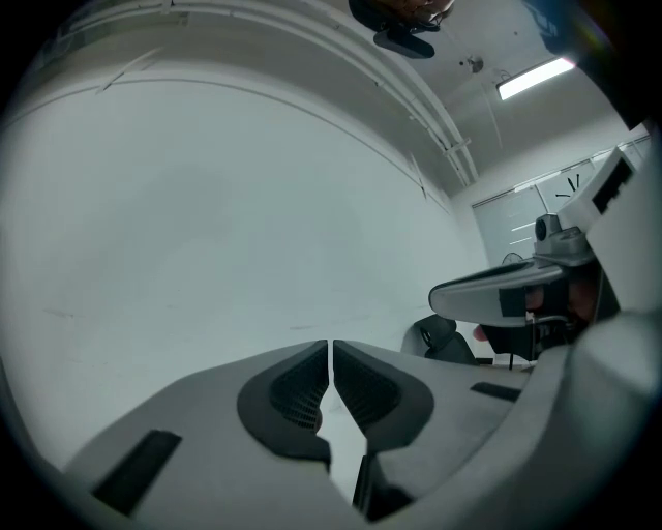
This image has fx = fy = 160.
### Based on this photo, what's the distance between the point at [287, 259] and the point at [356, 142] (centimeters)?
It comes to 97.5 cm.

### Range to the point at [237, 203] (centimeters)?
It's 42.0 cm away.

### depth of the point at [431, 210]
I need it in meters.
I'd say 1.360 m.

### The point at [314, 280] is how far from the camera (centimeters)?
Roughly 50.7 cm from the viewpoint.

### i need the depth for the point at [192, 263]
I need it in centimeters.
Somewhere near 32.5 cm.

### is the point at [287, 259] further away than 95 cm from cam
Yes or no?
No

